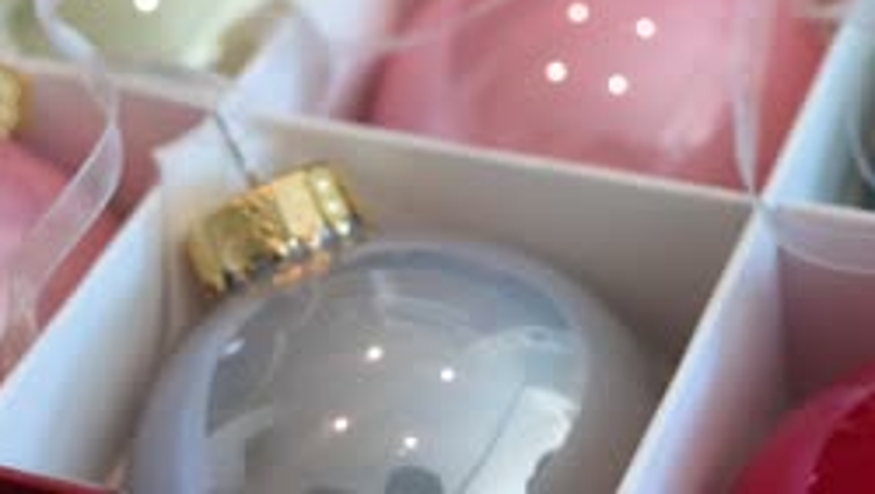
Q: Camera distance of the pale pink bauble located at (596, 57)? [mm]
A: about 508 mm
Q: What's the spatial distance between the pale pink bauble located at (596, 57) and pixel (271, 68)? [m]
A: about 0.047 m
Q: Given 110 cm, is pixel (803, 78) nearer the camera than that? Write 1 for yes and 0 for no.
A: 1
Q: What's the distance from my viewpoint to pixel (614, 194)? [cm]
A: about 49.5 cm
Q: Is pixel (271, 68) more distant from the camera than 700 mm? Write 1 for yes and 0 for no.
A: 0
